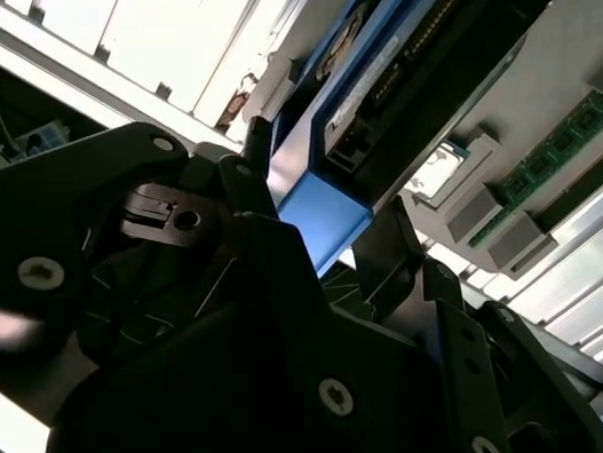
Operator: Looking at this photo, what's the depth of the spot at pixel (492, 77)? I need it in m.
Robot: 0.103 meters
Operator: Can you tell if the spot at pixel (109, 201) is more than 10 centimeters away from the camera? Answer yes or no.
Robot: No
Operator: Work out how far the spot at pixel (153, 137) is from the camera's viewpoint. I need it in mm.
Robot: 105 millimeters
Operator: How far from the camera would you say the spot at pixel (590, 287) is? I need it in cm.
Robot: 33.3 centimeters
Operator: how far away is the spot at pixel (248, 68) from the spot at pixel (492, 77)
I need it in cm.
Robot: 17.7 centimeters
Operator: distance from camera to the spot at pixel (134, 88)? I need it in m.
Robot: 0.262 meters
